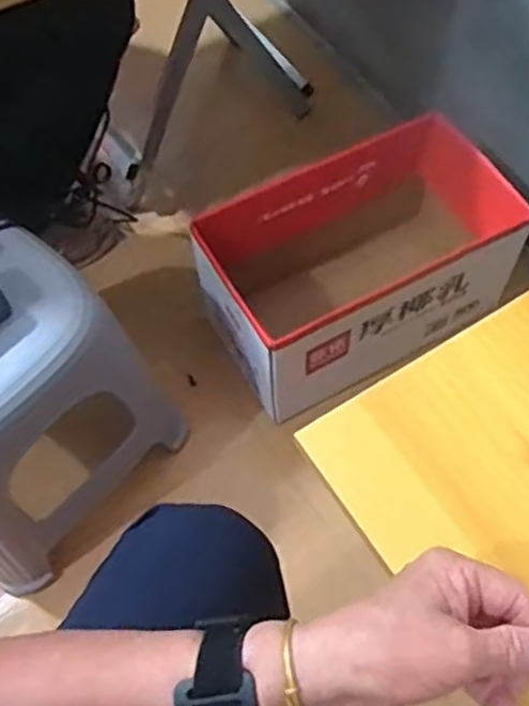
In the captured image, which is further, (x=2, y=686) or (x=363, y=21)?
(x=363, y=21)

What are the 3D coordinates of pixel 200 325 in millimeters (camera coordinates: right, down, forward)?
(-87, -36, 1038)

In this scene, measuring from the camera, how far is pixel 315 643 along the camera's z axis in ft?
0.999

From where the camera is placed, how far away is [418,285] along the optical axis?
88.7 centimetres

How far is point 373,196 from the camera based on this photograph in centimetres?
100.5

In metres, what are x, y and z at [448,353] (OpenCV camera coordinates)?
(0.116, 0.001, 0.454)

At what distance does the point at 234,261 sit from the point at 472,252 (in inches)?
11.64

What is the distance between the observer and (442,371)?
0.448 metres

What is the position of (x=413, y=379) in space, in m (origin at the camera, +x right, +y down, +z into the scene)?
(0.092, 0.017, 0.445)

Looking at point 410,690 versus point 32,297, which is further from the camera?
point 32,297

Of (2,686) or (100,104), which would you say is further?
(100,104)

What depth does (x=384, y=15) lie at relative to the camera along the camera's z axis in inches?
47.92

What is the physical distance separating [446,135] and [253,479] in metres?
0.512

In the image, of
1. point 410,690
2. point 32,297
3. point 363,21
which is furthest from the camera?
point 363,21

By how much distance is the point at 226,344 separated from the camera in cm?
97.6

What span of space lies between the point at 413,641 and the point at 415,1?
3.535 feet

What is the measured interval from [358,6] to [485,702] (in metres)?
1.167

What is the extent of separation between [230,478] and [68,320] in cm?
31.0

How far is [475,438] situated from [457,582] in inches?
4.98

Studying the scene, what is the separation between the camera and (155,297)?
1.053m

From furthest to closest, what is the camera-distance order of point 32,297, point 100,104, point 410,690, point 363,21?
1. point 363,21
2. point 100,104
3. point 32,297
4. point 410,690

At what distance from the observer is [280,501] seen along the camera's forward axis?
0.882 metres

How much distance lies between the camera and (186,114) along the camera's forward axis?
1.352 meters
